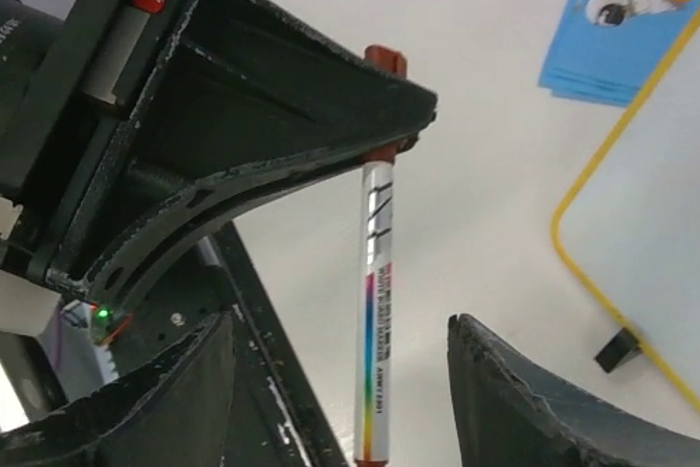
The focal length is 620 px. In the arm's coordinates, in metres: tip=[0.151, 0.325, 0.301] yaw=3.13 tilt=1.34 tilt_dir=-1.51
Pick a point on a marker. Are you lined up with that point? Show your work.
Marker: pixel (372, 403)
Where the gripper would land if lowered straight down: (378, 367)
Offset right in the picture ≈ -0.003 m
Offset up in the picture ≈ -0.010 m
Picture right, in the arm's axes = (cos(yaw), sin(yaw)) = (cos(3.13), sin(3.13)) = (-1.000, 0.012)
Picture up, in the arm's axes = (-sin(yaw), cos(yaw)) = (-0.012, -1.000)
Move = offset right × picture right + offset up × picture up = -0.003 × (-1.000, 0.012) + (-0.010) × (-0.012, -1.000) = (0.003, 0.010) m
New position = tip + move = (0.151, 0.325) + (0.003, 0.010) = (0.154, 0.335) m
Distance to move = √(0.003² + 0.010²) = 0.010 m
Lined up (within 0.02 m)? 0.010 < 0.02, so yes
